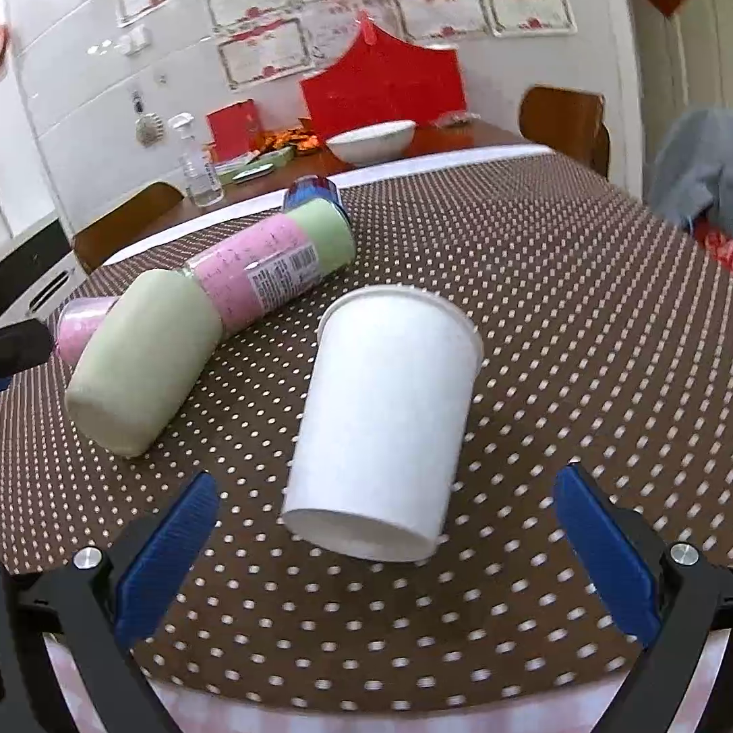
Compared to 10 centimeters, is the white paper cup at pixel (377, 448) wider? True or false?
False
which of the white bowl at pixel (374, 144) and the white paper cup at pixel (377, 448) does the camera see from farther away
The white bowl is further.
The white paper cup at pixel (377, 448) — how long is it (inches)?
I'd say 4.0 inches.
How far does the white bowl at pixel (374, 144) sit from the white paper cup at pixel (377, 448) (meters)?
Around 0.654 meters.
